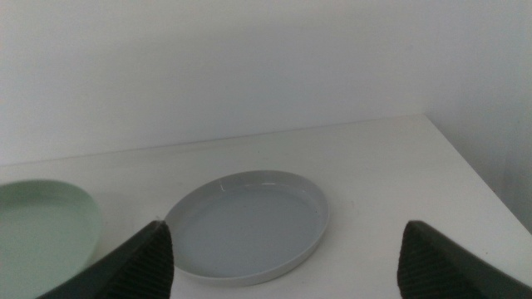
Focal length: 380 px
Q1. Could you work out how far sideways the hand has to go to line up with the grey bowl at x=248, y=223 in millimetres? Answer in a sentence.
A1. It's 27 mm left.

Q2. How far is the green bowl at x=41, y=232 in front of your fingers, counting only the gripper's forward direction in millimetres? Answer in a sentence.
A2. The green bowl at x=41, y=232 is 288 mm ahead.

Q3. Estimate depth: the grey bowl at x=248, y=223. Give it in millimetres. Tell me briefly.
A3. 422 mm or so.

Q4. Is the green bowl at x=41, y=232 leftward or rightward of the gripper? Tell me briefly.
A4. Left, judging by the image.

